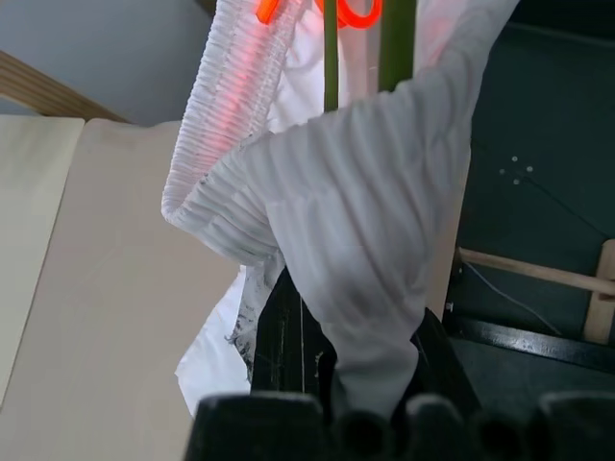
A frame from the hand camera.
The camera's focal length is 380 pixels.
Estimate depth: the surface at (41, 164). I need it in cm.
54.1
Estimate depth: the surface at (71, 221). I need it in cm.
48.4
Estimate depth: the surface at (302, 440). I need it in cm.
4.6
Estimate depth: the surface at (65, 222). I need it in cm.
48.8
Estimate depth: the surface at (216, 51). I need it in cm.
14.2
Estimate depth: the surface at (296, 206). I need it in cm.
7.0
